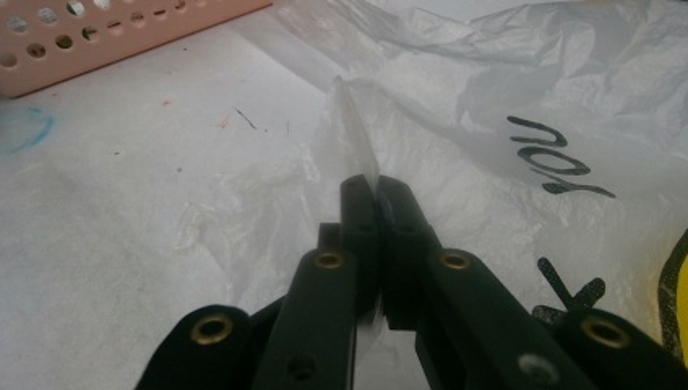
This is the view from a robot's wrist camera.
Find the real distance, not the image one, between the point at [524, 210] and the point at [429, 44].
Answer:
144mm
From the point at [294, 44], how far is the point at [675, 184]?
Answer:
232mm
Okay, the point at [524, 210] versus the point at [341, 34]: which one's closer to the camera?
Answer:
the point at [524, 210]
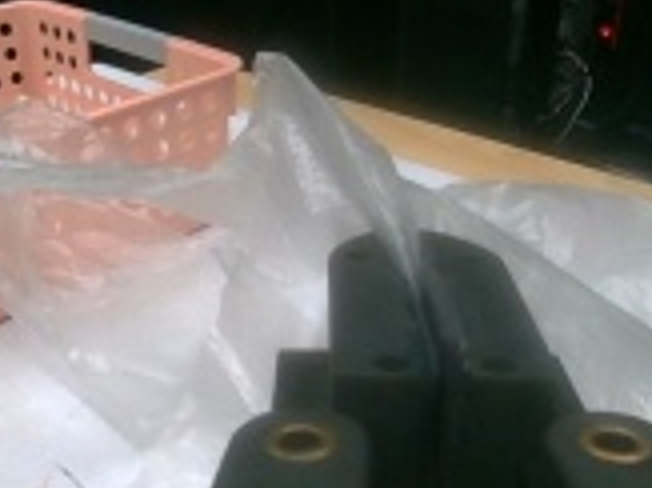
Find the real distance, not the image one, between the point at [602, 42] and the point at [522, 102].
Answer:
242mm
From the point at [486, 446], how far is the point at [382, 62]?
Answer:
1504mm
Okay, the point at [274, 474] versus the point at [602, 42]: which one's closer to the camera?
Answer:
the point at [274, 474]
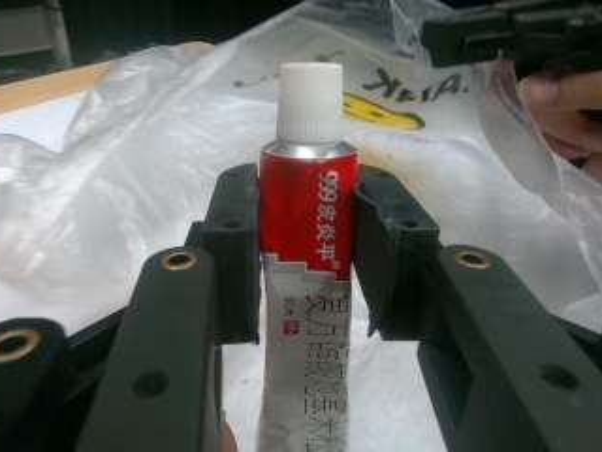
Find the real distance, not the image one, between the point at [292, 238] and the point at [454, 61].
Answer:
165mm
From the point at [78, 366], how far is the point at [0, 371]?
Answer:
13mm
Okay, the point at [78, 366] versus the point at [512, 42]: which one's closer to the camera?
Answer:
the point at [78, 366]
